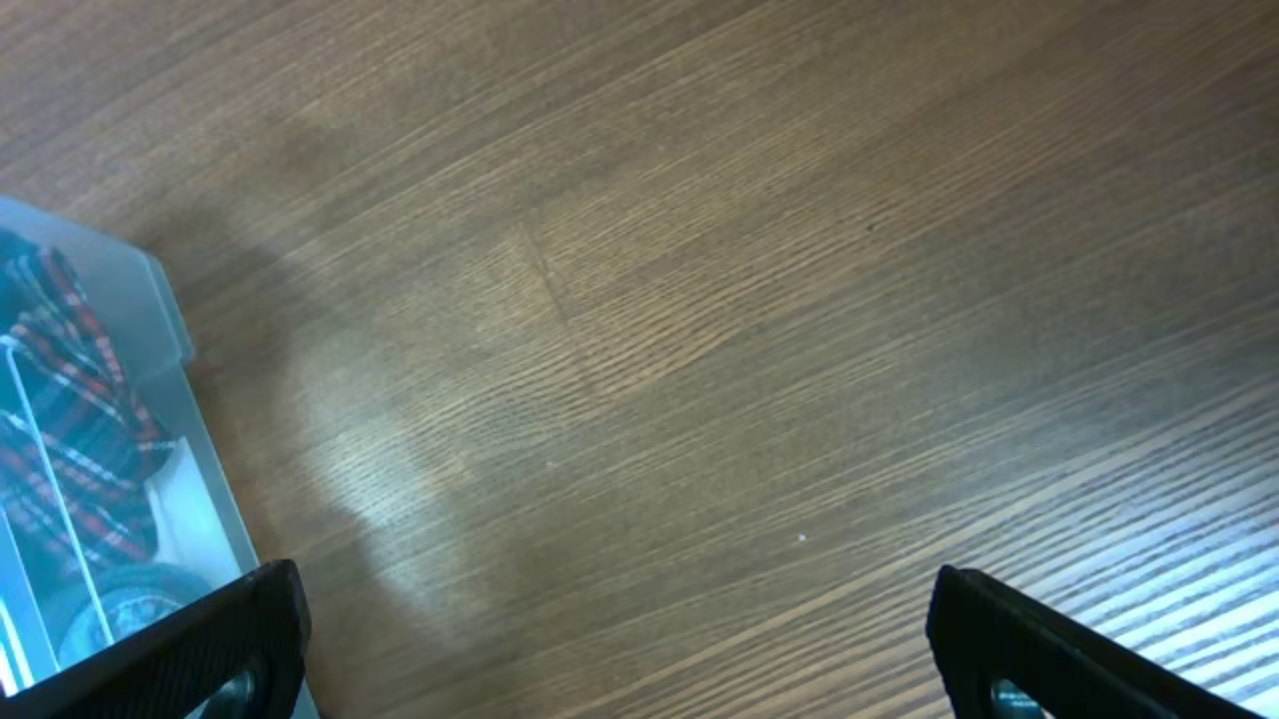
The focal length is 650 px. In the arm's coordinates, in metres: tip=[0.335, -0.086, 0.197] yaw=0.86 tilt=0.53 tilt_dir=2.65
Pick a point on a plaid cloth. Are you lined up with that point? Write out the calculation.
Plaid cloth: at (108, 446)
Spot straight below the gripper: (690, 471)
Offset right in the image ~ -0.249 m
Offset up in the image ~ 0.010 m
Image right, in the arm's axes = (cos(yaw), sin(yaw)) = (cos(0.86), sin(0.86)) = (0.652, 0.758)
Image up, in the arm's axes = (-sin(yaw), cos(yaw)) = (-0.758, 0.652)
Move = offset right * image right + offset up * image up = -0.249 * (0.652, 0.758) + 0.010 * (-0.758, 0.652) = (-0.170, -0.182) m
Goal = tip + move = (0.335, -0.086) + (-0.170, -0.182) = (0.165, -0.268) m
Length of the move = sqrt((-0.170)**2 + (-0.182)**2) = 0.249 m
Lined up (within 0.02 m)? 0.249 >= 0.02, so no
